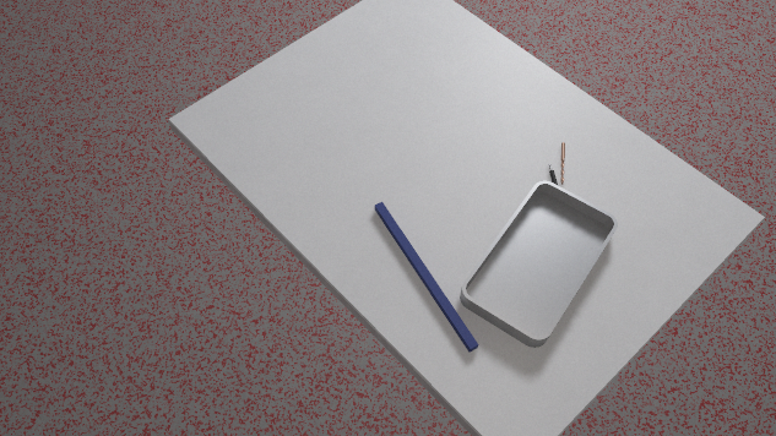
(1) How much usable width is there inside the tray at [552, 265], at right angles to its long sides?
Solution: About 0.12 meters
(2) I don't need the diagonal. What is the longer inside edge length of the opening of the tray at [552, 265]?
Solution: About 0.23 meters
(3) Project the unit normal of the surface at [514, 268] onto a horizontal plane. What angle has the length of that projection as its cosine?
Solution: About 90°
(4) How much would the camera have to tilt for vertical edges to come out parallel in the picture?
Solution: About 57°
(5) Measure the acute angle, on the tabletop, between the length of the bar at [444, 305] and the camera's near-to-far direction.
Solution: About 30°
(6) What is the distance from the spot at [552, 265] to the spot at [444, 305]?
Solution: About 0.17 meters
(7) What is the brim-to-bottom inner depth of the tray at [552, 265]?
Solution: About 0.02 meters
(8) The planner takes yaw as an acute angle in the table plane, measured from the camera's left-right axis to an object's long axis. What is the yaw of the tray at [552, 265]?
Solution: About 55°
